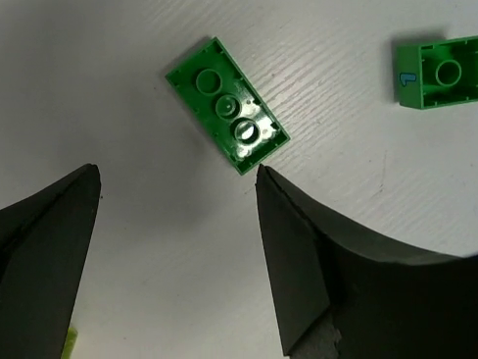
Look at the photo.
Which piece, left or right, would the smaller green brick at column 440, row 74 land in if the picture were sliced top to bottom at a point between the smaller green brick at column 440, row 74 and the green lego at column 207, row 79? Right
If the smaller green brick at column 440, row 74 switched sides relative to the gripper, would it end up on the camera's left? Yes
